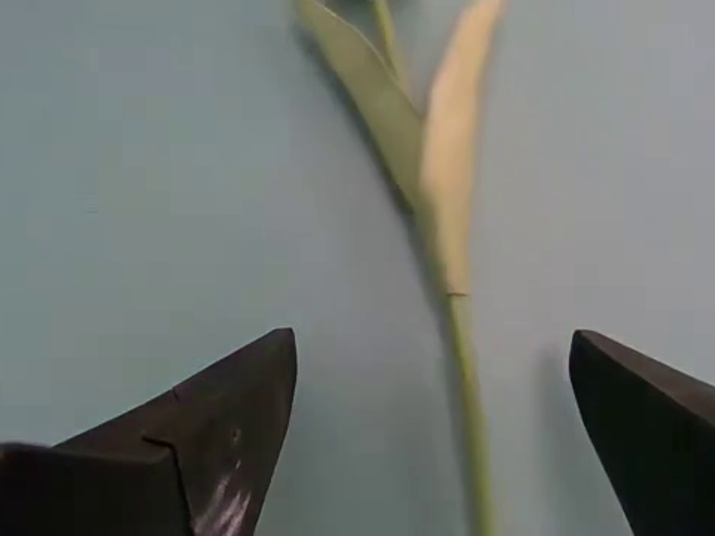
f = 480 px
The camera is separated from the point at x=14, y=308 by 14.1 centimetres.
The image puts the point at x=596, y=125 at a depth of 13.5 centimetres.
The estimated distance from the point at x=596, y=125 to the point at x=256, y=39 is 10.9 centimetres.
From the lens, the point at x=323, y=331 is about 12.7 centimetres away.
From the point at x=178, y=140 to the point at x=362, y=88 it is 5.9 centimetres.
